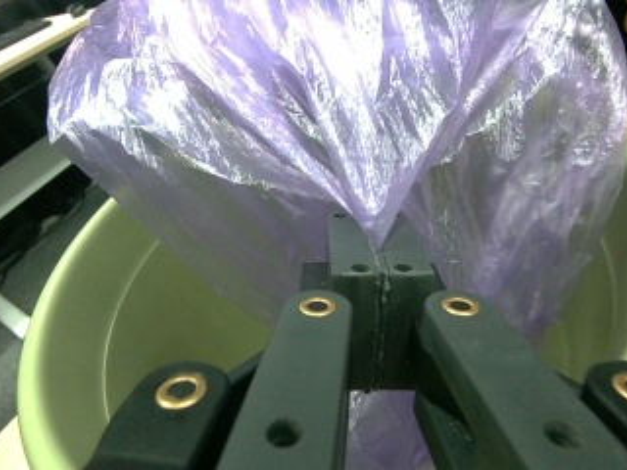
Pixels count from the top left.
Could you check if the bag @ <345, 128> is closer to the camera than 20 cm?
=> Yes.
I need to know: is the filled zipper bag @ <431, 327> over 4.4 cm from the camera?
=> I don't see a filled zipper bag.
